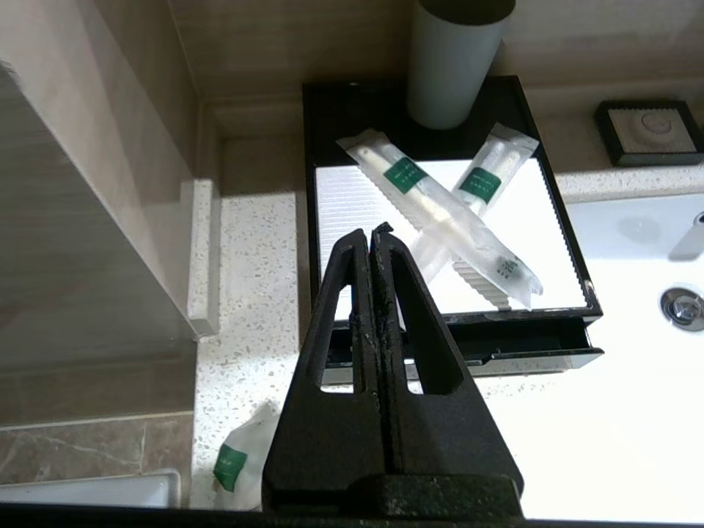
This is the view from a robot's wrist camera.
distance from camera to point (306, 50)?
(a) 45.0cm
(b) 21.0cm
(a) 45.0cm
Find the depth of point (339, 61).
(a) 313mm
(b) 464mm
(b) 464mm
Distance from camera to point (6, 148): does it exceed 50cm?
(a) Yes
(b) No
(b) No
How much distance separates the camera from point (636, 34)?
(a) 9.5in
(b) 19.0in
(b) 19.0in
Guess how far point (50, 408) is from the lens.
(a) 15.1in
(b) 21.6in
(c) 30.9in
(b) 21.6in
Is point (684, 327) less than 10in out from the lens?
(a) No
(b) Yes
(a) No
